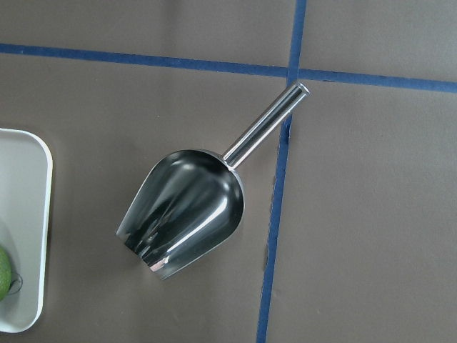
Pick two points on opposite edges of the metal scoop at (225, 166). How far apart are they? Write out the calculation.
Actual span ≈ 23.5 cm
Edges: (138, 254), (305, 87)
Apparent span = √((305 - 138)² + (254 - 87)²) = 236 px
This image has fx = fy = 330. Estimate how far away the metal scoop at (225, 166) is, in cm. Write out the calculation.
Depth = focal length · actual span / apparent span = 330 · 23.5 / 236 = 32.9 cm
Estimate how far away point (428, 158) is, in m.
0.33
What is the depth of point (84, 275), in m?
0.37
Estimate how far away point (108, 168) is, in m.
0.36
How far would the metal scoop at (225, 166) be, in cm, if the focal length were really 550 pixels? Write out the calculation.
Depth = focal length · actual span / apparent span = 550 · 23.5 / 236 = 54.8 cm
